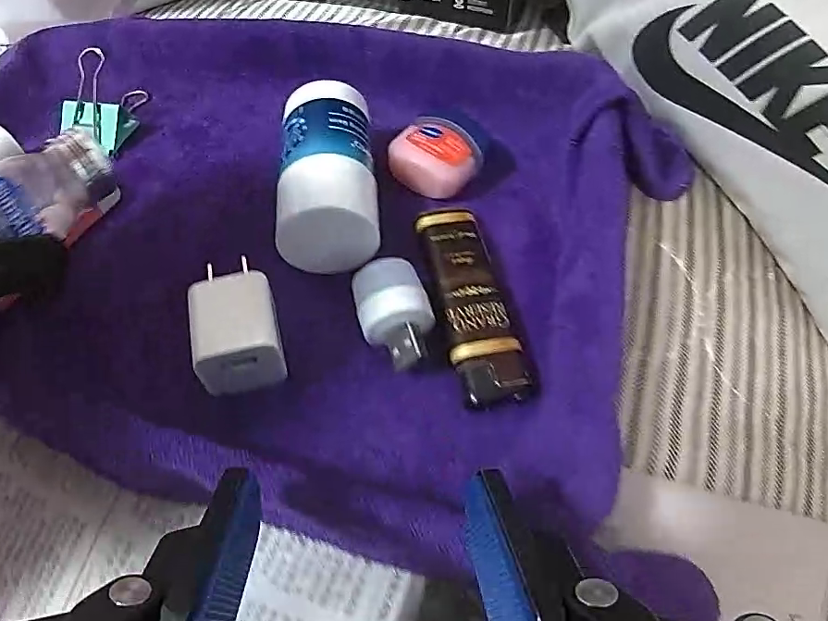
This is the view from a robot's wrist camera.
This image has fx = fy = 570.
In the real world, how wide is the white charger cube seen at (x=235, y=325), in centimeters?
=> 2.7 centimeters
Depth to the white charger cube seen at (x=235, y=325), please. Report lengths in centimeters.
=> 16.9 centimeters
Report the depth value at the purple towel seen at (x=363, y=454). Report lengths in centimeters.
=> 17.2 centimeters
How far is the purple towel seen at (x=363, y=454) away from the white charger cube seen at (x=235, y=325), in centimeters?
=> 5.5 centimeters
